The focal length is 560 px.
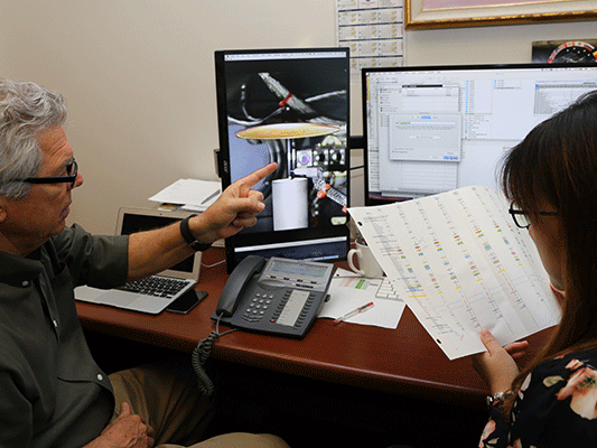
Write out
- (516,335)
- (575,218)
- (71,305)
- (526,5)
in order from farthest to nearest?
(526,5), (71,305), (516,335), (575,218)

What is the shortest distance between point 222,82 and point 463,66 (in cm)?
59

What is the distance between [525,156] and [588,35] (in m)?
0.93

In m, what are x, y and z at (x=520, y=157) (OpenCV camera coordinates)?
(0.31, -0.09, 0.79)

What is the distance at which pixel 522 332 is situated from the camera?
102 centimetres

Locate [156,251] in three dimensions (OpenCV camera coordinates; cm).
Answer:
(-34, 7, 134)

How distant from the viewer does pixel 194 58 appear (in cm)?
190

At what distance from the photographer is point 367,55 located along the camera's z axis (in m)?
1.70

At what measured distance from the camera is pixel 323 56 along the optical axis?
144 centimetres

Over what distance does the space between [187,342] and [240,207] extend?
0.32 metres

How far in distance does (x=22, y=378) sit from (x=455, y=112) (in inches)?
43.9

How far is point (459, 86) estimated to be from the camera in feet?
4.54

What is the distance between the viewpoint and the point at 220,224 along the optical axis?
129cm

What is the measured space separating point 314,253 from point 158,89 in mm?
890

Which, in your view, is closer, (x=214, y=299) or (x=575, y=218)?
(x=575, y=218)

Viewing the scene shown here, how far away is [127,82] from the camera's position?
2.02m

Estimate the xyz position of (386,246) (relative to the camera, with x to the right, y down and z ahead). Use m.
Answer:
(0.17, 0.04, 1.07)

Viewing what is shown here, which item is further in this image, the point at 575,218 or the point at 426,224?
the point at 426,224

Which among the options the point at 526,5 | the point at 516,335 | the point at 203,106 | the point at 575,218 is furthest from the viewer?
the point at 203,106

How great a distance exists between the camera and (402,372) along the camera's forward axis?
1029mm

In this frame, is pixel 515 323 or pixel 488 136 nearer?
pixel 515 323

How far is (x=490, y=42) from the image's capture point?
5.17 feet

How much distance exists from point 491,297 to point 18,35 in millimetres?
2030
